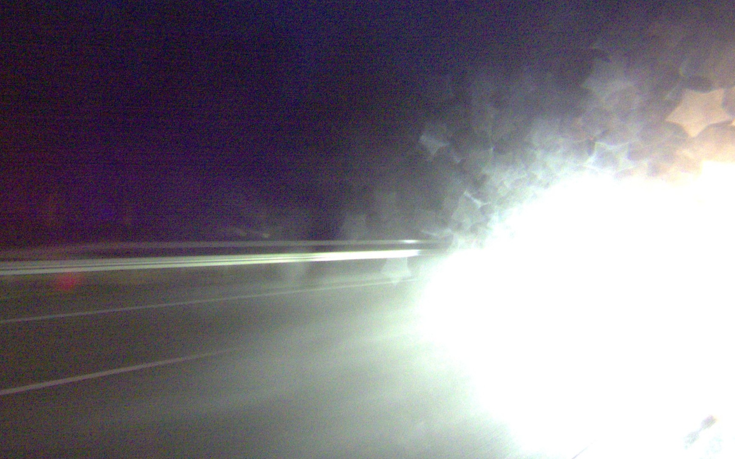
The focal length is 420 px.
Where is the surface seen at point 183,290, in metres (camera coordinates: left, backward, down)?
(4.60, -10.35, 1.46)

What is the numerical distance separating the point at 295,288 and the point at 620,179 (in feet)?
50.1

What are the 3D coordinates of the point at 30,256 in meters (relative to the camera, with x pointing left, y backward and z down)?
(7.90, -9.56, 0.61)

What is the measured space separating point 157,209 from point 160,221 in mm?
680

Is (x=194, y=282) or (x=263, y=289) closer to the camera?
(x=263, y=289)

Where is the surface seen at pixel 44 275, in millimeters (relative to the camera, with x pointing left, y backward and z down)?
(7837, -9928, 1068)

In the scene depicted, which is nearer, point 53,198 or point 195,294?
point 195,294

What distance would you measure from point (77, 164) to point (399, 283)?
1800 cm

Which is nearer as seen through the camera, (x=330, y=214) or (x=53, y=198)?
(x=53, y=198)

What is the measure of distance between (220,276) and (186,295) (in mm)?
3326

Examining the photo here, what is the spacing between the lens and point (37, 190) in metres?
20.0

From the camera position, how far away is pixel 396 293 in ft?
33.7

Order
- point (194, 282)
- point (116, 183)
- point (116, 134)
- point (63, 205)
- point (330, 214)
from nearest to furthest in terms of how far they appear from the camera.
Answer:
1. point (194, 282)
2. point (63, 205)
3. point (116, 134)
4. point (116, 183)
5. point (330, 214)

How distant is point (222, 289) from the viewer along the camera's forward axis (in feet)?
34.4

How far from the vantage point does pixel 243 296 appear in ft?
30.6

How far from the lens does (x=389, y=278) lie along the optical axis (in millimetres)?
12994

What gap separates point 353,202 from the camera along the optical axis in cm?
3487

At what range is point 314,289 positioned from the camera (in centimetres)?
1060

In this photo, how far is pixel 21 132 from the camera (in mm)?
20070

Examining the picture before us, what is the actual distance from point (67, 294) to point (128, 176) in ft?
63.0

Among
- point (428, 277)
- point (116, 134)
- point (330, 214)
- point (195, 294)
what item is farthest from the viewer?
point (330, 214)

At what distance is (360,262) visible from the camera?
1787 cm

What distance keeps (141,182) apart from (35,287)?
18856 mm
